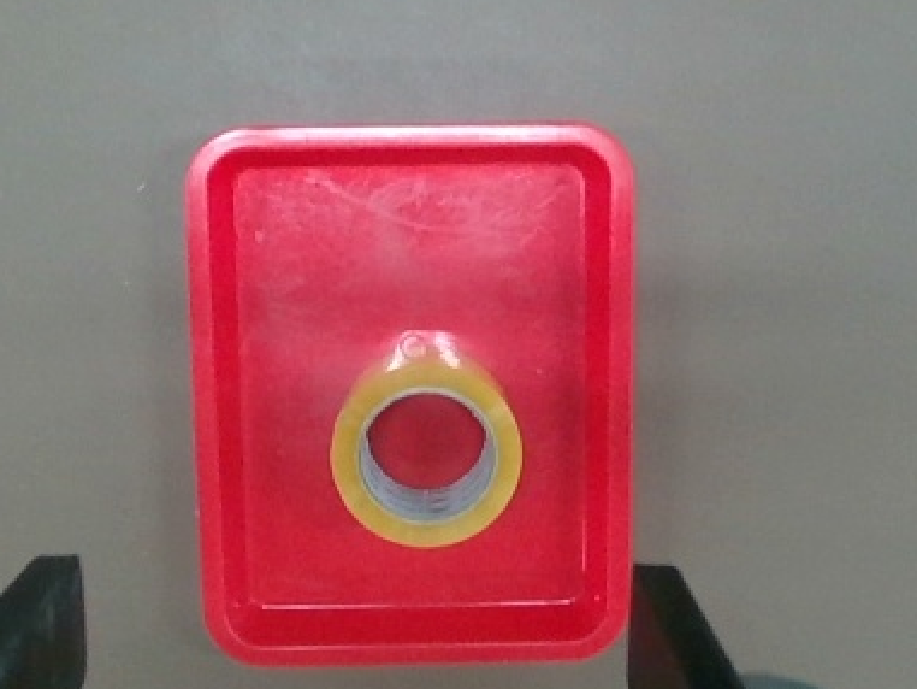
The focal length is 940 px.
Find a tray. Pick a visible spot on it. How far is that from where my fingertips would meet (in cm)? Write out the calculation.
Where the fingertips would meet: at (365, 586), depth ~ 16.4 cm
Tray: at (376, 232), depth ~ 57.7 cm
Forward = object depth - fingertip depth = 57.7 - 16.4 = 41.3 cm
Right of the fingertips ~ -2.0 cm
Down from the fingertips ~ -6.9 cm
Straight-line distance = sqrt(forward**2 + right**2 + down**2) = sqrt(41.3**2 + (-2.0)**2 + (-6.9)**2) = 41.9 cm
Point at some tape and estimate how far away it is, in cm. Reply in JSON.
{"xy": [427, 451], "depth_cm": 59.1}
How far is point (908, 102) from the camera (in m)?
0.572
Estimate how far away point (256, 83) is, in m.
0.569
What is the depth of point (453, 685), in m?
0.607
